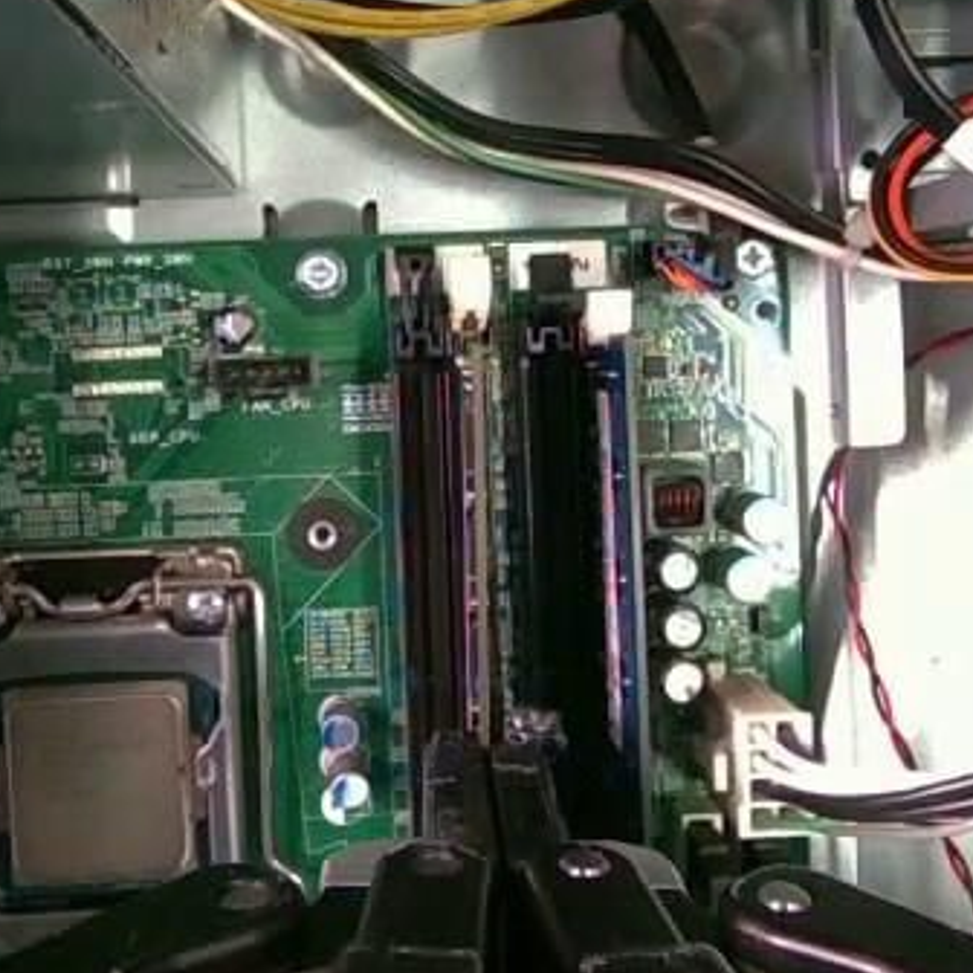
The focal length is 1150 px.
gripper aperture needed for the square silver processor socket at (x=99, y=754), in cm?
3.0 cm

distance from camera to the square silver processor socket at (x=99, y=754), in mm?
185 mm

